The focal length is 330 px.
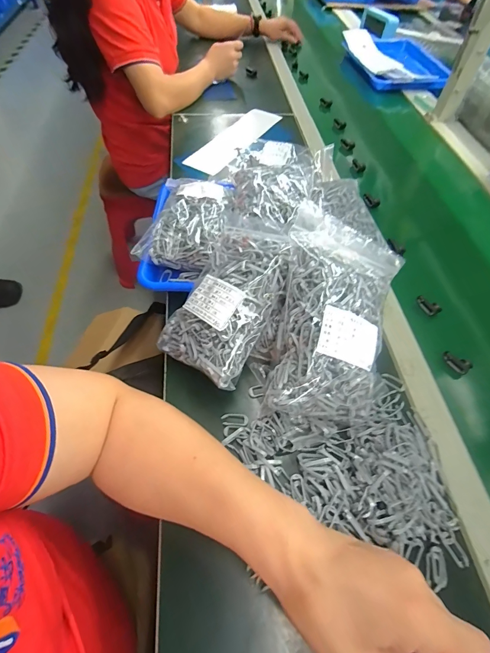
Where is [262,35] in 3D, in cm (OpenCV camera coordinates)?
(5.6, -94.3, 107.1)

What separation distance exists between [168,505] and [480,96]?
3.479ft

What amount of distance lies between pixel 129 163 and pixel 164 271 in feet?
2.316

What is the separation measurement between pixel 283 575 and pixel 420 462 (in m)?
0.205

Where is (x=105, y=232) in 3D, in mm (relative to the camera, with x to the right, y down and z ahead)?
(-660, -447, 1567)

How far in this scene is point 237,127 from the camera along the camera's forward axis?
0.783 metres

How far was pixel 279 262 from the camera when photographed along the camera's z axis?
0.380m

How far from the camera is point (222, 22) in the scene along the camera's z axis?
1034mm

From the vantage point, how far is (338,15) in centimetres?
134.6

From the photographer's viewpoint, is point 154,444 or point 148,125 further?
point 148,125

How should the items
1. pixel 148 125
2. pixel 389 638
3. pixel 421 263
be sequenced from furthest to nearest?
1. pixel 421 263
2. pixel 148 125
3. pixel 389 638

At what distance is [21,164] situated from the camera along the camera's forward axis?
74.61 inches

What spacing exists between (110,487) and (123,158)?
99.1cm

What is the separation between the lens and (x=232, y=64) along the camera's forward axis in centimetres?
86.1

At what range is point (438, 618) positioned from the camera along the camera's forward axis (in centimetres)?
19.9

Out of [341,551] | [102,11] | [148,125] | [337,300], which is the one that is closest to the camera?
[341,551]

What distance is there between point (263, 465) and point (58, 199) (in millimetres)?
2129

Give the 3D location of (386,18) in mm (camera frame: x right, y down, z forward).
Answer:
(463, -1007, 1082)

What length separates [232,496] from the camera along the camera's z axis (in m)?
0.267

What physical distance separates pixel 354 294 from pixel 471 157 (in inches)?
26.38

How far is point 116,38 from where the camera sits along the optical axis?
0.704m

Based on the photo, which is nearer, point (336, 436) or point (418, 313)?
point (336, 436)

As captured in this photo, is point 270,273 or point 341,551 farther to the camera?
point 270,273
